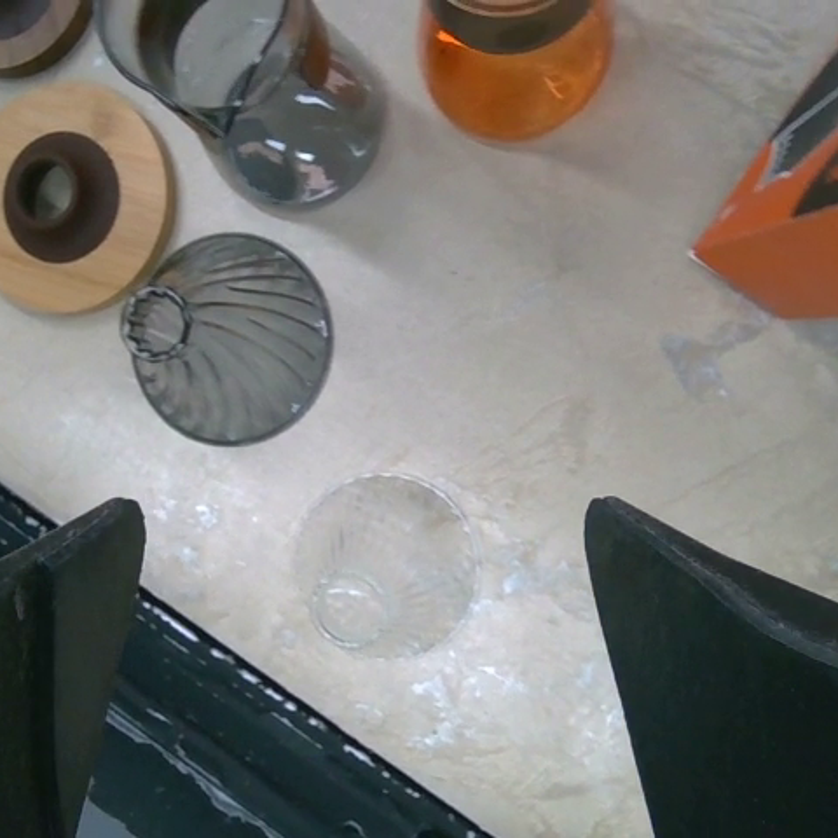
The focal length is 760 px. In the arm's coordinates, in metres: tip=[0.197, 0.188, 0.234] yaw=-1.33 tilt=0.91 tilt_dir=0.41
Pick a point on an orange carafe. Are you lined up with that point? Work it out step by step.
Orange carafe: pixel (517, 53)
Where the gripper would land if lowered straight down: (466, 460)
Offset right in the image: about 0.027 m
Offset up in the image: about 0.158 m
Image right, in the arm's axes = (cos(yaw), sin(yaw)) = (cos(-1.33), sin(-1.33)) = (0.238, -0.971)
Image up, in the arm's axes = (-sin(yaw), cos(yaw)) = (0.971, 0.238)
Move = offset right * image right + offset up * image up = 0.027 * (0.238, -0.971) + 0.158 * (0.971, 0.238) = (0.160, 0.011) m
Target = tip + move = (0.197, 0.188) + (0.160, 0.011) = (0.357, 0.199) m
Distance to move = sqrt(0.160^2 + 0.011^2) = 0.160 m
Lined up (within 0.02 m)? 0.160 >= 0.02, so no
